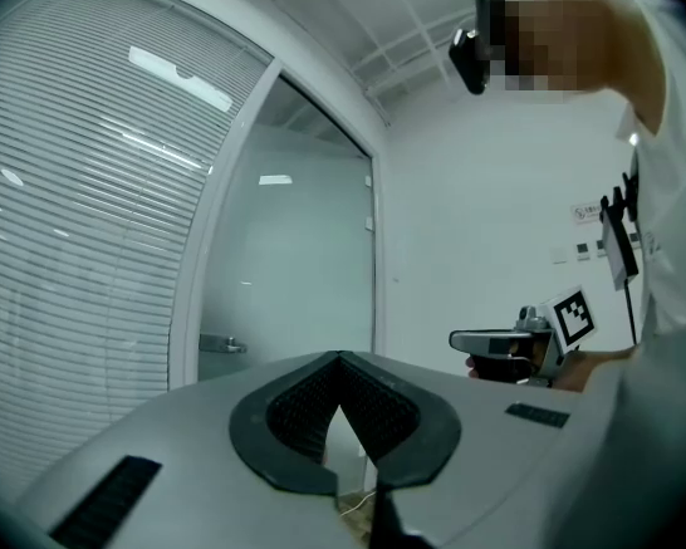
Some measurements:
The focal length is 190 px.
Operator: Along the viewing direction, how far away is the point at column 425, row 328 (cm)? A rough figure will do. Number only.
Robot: 110
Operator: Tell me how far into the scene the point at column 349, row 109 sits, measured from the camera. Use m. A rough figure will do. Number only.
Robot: 1.04
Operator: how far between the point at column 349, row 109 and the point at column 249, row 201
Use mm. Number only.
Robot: 1080
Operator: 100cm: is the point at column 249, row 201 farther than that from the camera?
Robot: No
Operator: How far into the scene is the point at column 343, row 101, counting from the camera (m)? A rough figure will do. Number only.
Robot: 0.99
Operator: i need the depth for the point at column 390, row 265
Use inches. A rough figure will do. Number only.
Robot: 47
